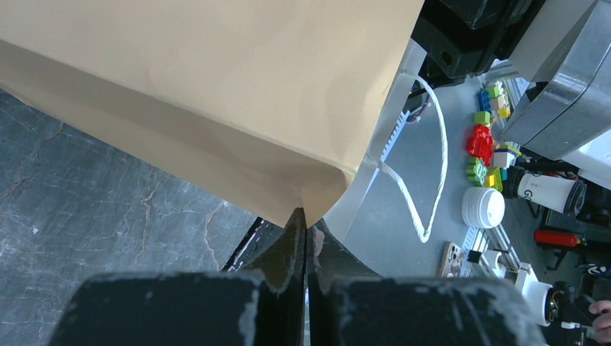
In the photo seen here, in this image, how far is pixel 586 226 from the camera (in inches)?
128.50

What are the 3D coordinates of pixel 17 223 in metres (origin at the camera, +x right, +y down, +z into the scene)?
(-0.228, 0.039, 0.240)

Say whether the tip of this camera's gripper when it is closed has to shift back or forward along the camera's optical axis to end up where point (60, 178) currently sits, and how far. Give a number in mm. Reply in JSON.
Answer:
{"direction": "forward", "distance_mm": 106}

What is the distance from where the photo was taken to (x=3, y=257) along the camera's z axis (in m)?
0.235

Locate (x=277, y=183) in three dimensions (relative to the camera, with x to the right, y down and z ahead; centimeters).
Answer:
(-1.4, 0.4, 13.0)

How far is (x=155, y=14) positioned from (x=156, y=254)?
0.833 feet

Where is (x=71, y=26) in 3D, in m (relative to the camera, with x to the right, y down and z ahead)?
(-0.088, -0.054, 0.113)

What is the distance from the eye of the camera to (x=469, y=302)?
3.1 centimetres

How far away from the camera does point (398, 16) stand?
11.6cm

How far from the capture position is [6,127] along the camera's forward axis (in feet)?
0.772

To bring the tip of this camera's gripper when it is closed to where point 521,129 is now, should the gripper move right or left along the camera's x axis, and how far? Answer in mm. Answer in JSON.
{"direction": "right", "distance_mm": 83}

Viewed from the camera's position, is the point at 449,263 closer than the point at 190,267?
No

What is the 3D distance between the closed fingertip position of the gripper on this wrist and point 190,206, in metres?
0.214

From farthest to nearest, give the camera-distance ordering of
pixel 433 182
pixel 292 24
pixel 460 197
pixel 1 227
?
pixel 460 197 → pixel 433 182 → pixel 1 227 → pixel 292 24

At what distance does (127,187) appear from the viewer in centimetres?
28.7

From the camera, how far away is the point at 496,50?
149mm

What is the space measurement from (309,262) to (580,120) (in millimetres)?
99

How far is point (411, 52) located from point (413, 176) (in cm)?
24.0

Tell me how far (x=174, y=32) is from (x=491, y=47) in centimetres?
13.6

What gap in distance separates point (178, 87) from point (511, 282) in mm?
1001

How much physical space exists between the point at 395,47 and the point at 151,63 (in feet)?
0.290

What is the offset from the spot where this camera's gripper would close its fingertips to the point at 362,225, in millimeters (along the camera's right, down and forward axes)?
(84, 62, 341)

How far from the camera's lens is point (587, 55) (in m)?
0.098

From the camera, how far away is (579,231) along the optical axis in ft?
10.882

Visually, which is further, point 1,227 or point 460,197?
point 460,197

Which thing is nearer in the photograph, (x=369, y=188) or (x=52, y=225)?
(x=52, y=225)

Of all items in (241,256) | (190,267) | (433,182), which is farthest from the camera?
(433,182)
